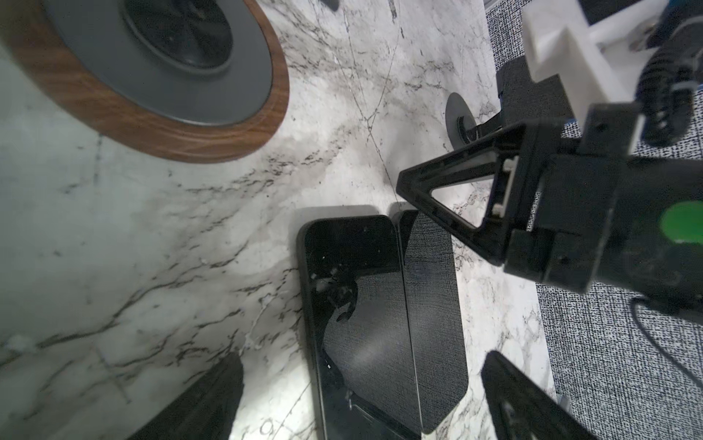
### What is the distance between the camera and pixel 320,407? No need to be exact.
5 inches

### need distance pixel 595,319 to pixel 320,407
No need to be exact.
21 inches

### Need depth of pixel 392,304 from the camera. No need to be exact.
6 inches

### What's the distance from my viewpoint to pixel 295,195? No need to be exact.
5 inches

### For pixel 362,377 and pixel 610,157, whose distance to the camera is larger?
pixel 362,377

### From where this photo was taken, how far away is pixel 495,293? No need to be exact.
11 inches

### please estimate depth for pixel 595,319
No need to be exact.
17 inches

